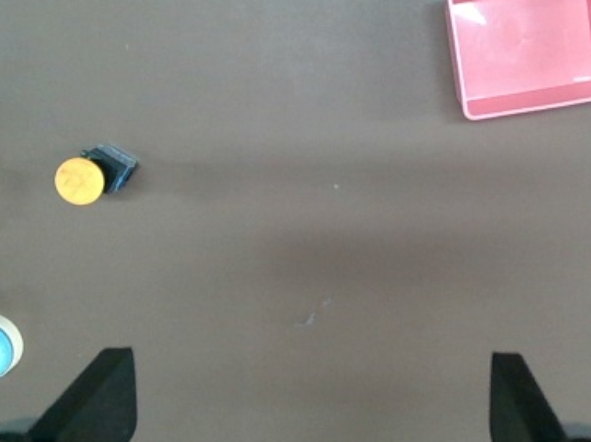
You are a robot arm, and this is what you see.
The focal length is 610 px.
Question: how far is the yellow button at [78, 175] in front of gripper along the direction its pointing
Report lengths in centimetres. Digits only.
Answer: 32.8

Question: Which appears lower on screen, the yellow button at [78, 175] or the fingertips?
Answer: the fingertips

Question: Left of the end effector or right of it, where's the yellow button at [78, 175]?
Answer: left

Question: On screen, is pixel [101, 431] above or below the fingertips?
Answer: below

